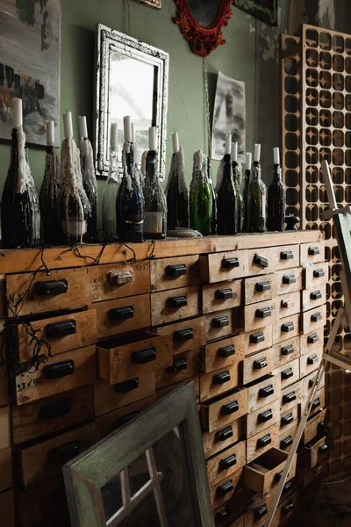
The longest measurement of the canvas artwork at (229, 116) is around 1.2 ft.
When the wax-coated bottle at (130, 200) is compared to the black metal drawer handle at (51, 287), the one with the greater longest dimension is the wax-coated bottle.
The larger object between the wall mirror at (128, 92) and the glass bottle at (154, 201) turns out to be the wall mirror.
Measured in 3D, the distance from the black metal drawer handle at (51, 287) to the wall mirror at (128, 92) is 3.5 ft.
